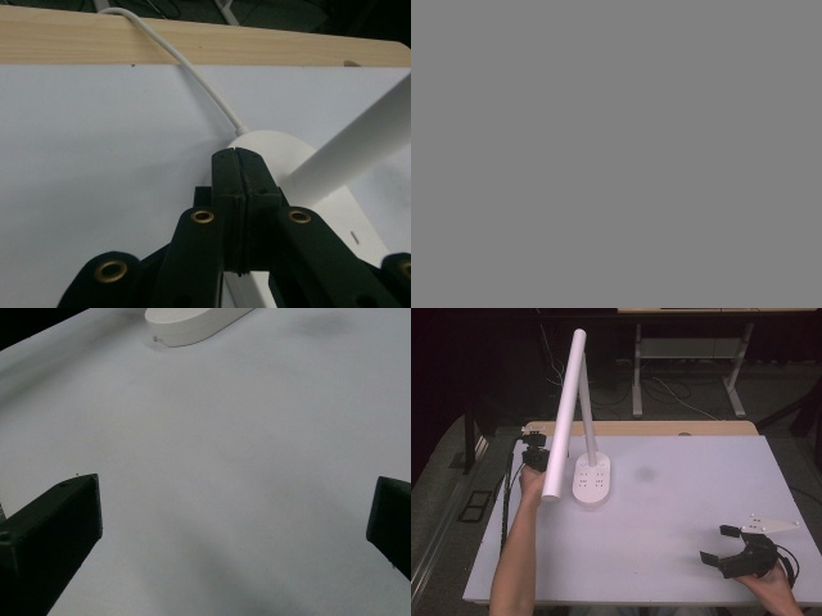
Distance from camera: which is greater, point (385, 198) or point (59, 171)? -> point (385, 198)
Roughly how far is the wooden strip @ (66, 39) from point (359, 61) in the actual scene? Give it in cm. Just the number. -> 40
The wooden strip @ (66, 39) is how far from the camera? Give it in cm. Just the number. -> 25
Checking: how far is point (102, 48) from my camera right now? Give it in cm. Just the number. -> 26
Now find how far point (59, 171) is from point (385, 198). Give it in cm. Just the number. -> 26
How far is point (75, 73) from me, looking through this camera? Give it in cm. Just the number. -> 20
